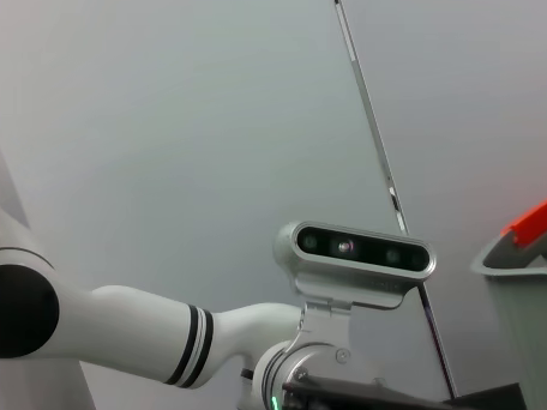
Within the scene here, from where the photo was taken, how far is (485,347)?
2.500 ft

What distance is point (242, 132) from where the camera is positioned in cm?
75.8

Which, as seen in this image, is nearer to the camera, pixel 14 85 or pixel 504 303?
pixel 504 303

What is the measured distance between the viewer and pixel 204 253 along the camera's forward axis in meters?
0.79

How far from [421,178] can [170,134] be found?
26.8 centimetres

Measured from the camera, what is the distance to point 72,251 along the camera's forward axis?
823mm

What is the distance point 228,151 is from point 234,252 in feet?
0.36

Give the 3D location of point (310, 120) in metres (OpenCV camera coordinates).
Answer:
(0.038, -0.087, 0.746)

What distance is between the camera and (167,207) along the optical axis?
0.79 metres

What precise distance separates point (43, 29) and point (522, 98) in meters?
0.51

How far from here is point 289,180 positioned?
761mm

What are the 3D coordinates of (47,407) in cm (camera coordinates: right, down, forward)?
(-72.0, 64.4, 235.3)

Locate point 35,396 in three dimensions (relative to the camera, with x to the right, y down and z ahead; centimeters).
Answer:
(-74.0, 59.5, 229.8)

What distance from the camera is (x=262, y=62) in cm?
74.1

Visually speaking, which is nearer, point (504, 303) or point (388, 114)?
point (504, 303)

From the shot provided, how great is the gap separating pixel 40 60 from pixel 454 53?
17.26 inches

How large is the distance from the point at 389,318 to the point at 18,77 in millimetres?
478

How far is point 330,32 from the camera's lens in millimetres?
727

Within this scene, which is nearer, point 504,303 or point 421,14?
point 504,303

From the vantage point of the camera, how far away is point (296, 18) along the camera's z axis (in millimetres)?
729

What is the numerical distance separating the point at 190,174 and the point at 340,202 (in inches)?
6.44
